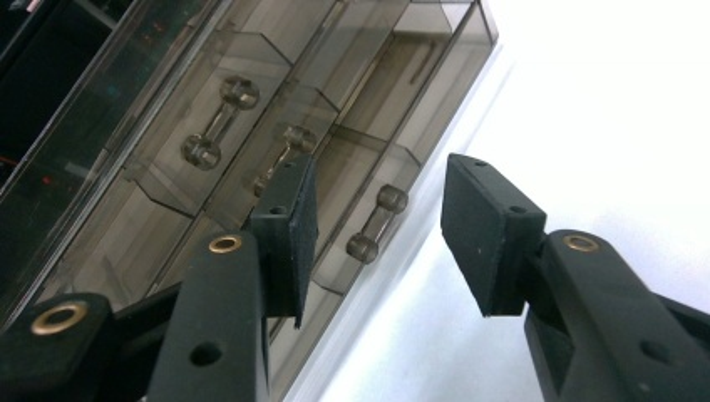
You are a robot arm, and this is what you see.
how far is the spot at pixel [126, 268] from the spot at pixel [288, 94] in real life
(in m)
They're about 0.088 m apart.
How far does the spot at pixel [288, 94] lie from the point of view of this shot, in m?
Looks like 0.149 m.
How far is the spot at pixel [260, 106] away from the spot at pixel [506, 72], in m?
Somewhere around 0.120 m.
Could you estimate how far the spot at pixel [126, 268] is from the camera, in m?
0.125 m or so.
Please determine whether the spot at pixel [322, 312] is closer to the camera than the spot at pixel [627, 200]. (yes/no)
no
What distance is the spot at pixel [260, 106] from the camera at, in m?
Close to 0.141 m.
